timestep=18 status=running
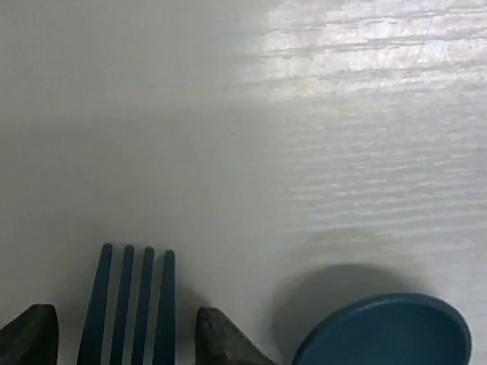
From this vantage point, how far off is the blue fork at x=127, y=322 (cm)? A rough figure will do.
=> Close to 14 centimetres.
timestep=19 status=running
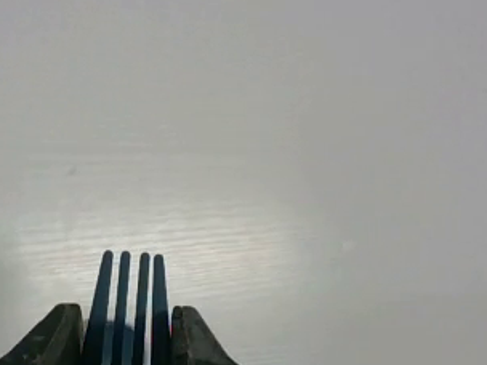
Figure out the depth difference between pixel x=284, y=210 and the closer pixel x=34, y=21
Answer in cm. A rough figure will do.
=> It's 5 centimetres deeper.
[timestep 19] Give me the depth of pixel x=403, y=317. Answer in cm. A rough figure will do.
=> Looks like 39 centimetres.
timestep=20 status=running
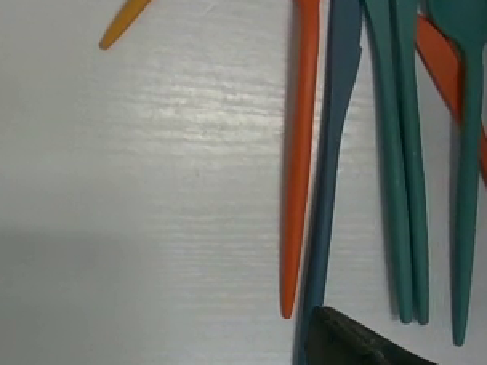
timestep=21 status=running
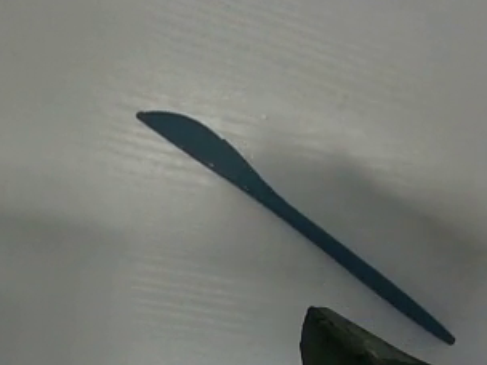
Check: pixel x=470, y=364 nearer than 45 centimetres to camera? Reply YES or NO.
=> YES.
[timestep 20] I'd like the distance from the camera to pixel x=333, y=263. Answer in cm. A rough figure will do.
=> Its depth is about 28 centimetres.
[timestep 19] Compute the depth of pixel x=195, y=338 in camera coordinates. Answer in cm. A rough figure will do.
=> 12 centimetres, roughly.
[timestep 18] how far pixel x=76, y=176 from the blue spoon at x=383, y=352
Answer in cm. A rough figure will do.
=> The distance is about 8 centimetres.
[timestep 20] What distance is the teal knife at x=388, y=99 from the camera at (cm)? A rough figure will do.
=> The camera is 27 centimetres from the teal knife at x=388, y=99.
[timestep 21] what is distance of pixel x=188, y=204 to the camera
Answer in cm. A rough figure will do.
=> It's 27 centimetres away.
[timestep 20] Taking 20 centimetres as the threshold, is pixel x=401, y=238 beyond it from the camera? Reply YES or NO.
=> YES.
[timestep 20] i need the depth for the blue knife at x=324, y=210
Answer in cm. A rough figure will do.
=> 27 centimetres, roughly.
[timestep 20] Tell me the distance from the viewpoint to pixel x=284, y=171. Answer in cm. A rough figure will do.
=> Depth: 27 centimetres.
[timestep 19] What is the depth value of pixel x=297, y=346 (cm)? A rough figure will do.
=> It's roughly 36 centimetres from the lens.
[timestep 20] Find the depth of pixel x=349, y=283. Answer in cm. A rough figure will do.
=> Roughly 28 centimetres.
